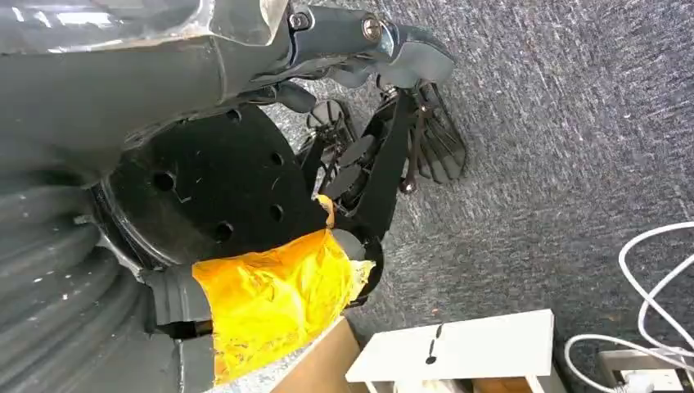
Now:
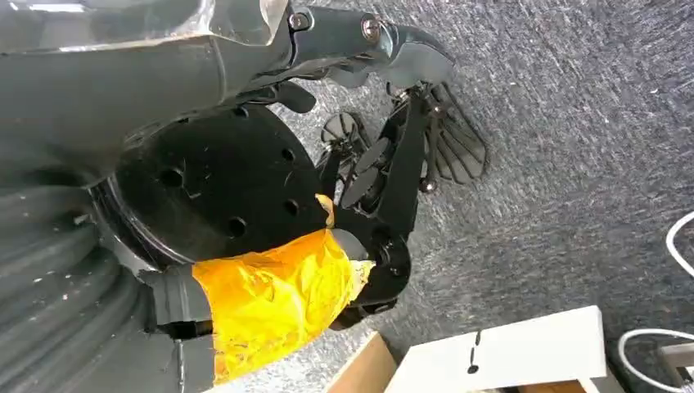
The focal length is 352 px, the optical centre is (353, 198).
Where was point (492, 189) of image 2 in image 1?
[468, 191]
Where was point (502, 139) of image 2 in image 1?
[482, 144]
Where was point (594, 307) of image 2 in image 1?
[548, 311]
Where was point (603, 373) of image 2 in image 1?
[548, 372]
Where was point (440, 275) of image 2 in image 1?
[410, 268]
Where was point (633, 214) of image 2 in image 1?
[594, 228]
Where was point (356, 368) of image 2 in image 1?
[321, 351]
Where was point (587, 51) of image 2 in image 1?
[571, 70]
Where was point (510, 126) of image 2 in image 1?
[491, 133]
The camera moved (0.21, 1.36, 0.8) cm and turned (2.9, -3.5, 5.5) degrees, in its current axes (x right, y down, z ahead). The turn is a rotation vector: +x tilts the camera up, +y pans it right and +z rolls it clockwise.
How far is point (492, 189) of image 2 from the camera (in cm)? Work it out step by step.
Same point in image 1: (468, 191)
Lens distortion: small
With the camera's turn undone = (468, 191) rotated by (-2.9, 3.5, -5.5) degrees = (492, 197)
Disparity in y = 197 − 189 = 8 px, too small to triangulate
Depth by eye ≈ 59.7 cm
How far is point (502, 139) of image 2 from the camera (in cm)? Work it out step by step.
Same point in image 1: (482, 144)
Lens distortion: small
With the camera's turn undone = (482, 144) rotated by (-2.9, 3.5, -5.5) degrees = (501, 148)
Disparity in y = 148 − 139 = 9 px, too small to triangulate
Depth by eye ≈ 56.7 cm
